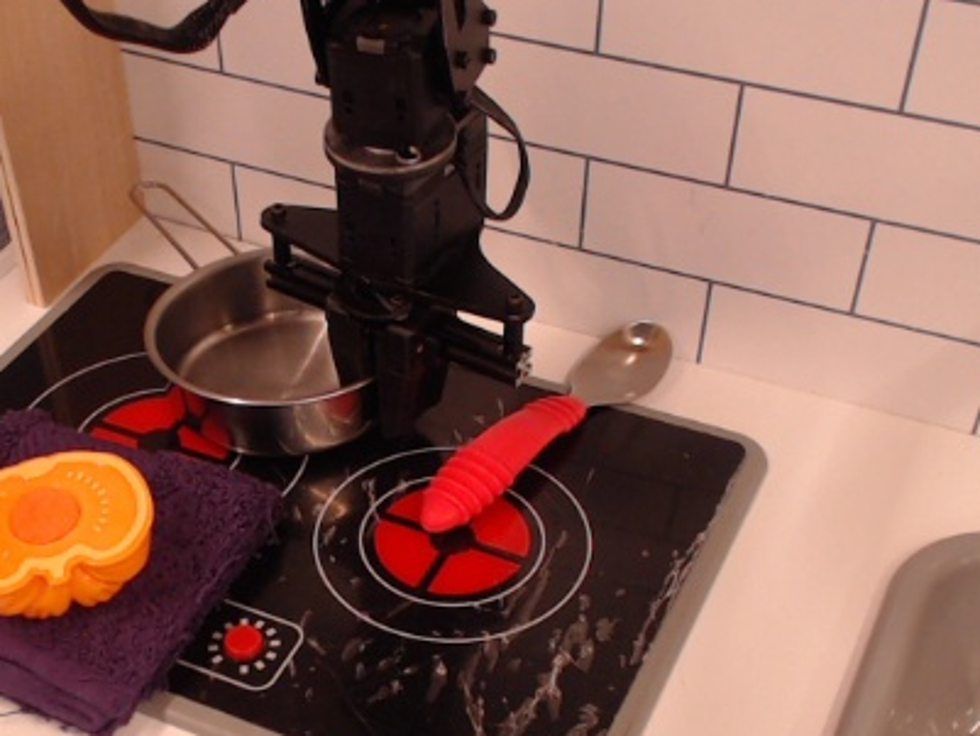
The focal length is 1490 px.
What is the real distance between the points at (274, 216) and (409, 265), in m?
0.060
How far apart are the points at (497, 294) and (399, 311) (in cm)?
3.9
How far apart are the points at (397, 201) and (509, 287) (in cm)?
4.6
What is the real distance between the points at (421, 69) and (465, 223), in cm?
7.3
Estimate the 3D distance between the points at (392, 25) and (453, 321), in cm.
9.9
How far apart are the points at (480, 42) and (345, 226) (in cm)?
6.9
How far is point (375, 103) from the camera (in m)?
0.426
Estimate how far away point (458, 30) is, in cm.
41.1
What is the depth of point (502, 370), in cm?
47.7
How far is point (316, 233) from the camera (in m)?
0.488
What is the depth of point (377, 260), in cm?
46.7
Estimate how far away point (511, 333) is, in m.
0.467
